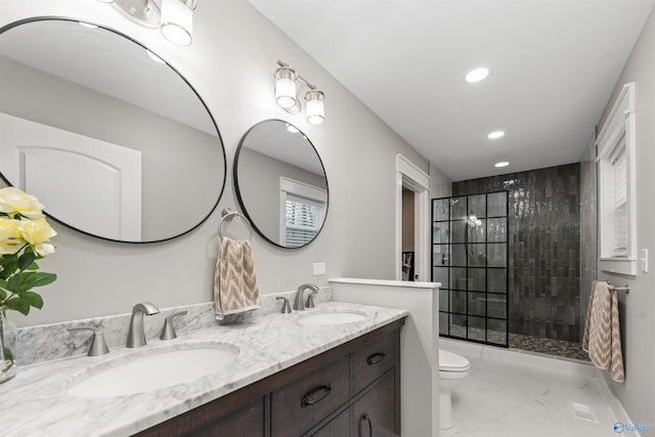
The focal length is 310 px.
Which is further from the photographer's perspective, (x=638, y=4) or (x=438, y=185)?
(x=438, y=185)

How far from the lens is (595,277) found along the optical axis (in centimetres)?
314

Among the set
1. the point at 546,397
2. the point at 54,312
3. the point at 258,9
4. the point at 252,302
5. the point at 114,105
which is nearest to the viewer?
the point at 54,312

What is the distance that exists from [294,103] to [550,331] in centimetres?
464

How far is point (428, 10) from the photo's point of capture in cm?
162

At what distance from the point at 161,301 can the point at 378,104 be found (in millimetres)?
2235

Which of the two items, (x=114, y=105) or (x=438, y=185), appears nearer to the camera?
(x=114, y=105)

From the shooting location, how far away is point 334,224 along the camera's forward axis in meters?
2.14

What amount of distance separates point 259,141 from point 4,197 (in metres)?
1.04

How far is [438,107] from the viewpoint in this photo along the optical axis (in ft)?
8.84

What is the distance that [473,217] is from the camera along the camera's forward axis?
3891 millimetres

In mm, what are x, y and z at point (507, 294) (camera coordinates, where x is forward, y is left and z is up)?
(3592, -2084, -879)

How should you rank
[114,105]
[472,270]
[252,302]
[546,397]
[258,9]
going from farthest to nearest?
[472,270] > [546,397] > [258,9] > [252,302] > [114,105]

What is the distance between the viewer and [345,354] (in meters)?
1.20

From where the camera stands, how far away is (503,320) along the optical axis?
3.64 metres

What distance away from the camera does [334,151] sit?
2.19 m

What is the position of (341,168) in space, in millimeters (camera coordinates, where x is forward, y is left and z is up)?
(2256, -101, 365)

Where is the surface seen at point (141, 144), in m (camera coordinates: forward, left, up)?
(1.12, 0.67, 0.27)

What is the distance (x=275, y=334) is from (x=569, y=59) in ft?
8.02

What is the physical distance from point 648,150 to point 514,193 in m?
3.19

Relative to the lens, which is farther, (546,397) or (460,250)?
(460,250)

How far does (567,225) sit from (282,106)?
4.41 meters

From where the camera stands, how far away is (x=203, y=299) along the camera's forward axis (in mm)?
1277
